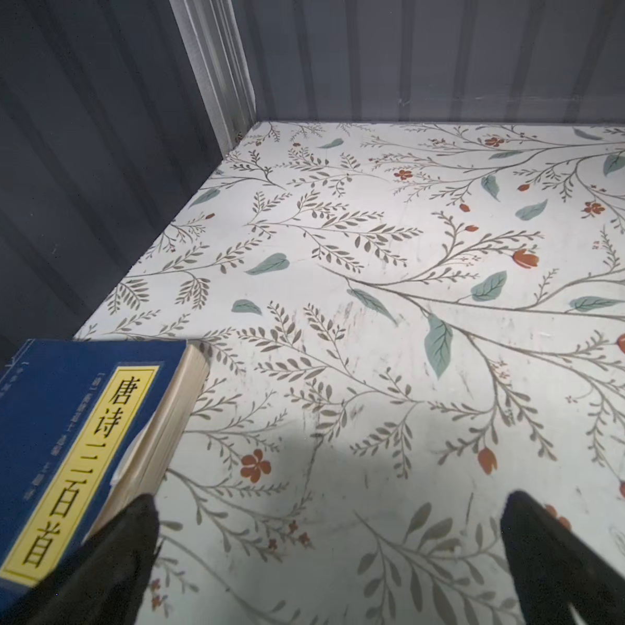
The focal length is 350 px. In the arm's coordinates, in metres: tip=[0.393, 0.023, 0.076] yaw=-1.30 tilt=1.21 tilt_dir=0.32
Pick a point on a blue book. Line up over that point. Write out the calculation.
Blue book: pixel (8, 470)
Where the gripper would land: (347, 562)
Error right in the image ≈ -0.162 m
Error up in the image ≈ 0.037 m
Image right, in the arm's axes = (cos(yaw), sin(yaw)) = (cos(-1.30), sin(-1.30)) = (0.267, -0.964)
Image up, in the arm's axes = (-sin(yaw), cos(yaw)) = (0.964, 0.267)
Move = error right · image right + error up · image up = -0.162 · (0.267, -0.964) + 0.037 · (0.964, 0.267) = (-0.008, 0.166) m
New position = tip + move = (0.393, 0.023) + (-0.008, 0.166) = (0.385, 0.189) m
Length of the move = √((-0.008)² + 0.166²) = 0.166 m
Lined up before moving (within 0.02 m)? 0.166 ≥ 0.02, so no
